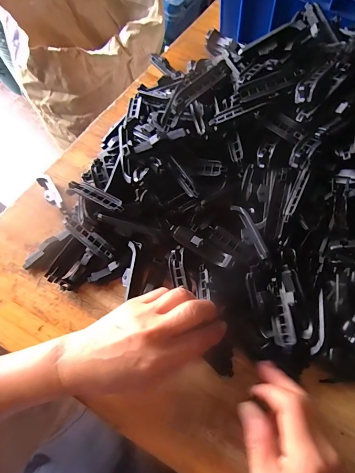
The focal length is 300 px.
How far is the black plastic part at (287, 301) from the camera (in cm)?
29.2
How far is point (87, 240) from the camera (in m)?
0.323
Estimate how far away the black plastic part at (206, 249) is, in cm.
31.1
